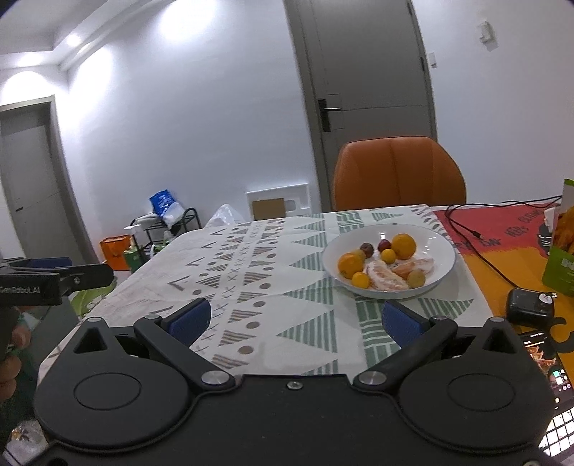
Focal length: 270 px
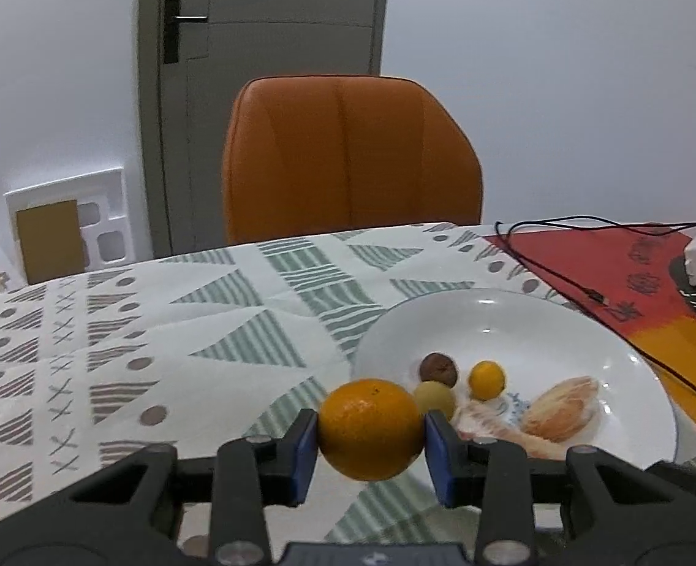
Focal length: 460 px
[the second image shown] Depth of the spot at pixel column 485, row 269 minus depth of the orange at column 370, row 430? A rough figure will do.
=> About 1 foot further away.
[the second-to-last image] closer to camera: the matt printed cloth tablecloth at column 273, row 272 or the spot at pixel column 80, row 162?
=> Pretty sure it's the matt printed cloth tablecloth at column 273, row 272.
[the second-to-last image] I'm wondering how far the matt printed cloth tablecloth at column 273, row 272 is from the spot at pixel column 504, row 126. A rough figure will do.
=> I'd say 4 feet.
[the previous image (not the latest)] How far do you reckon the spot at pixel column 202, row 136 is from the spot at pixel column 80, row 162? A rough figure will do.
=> It's about 5 feet.
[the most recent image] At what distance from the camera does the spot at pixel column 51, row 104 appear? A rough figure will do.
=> Close to 4 feet.
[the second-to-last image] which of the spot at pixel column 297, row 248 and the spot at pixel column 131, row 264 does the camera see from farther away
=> That's the spot at pixel column 131, row 264.
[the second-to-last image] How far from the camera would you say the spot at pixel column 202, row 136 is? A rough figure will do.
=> 6 feet.
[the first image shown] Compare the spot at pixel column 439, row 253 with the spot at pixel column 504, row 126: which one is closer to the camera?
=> The spot at pixel column 439, row 253 is the nearer one.
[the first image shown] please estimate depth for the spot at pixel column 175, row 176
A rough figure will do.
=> It's about 6 feet away.
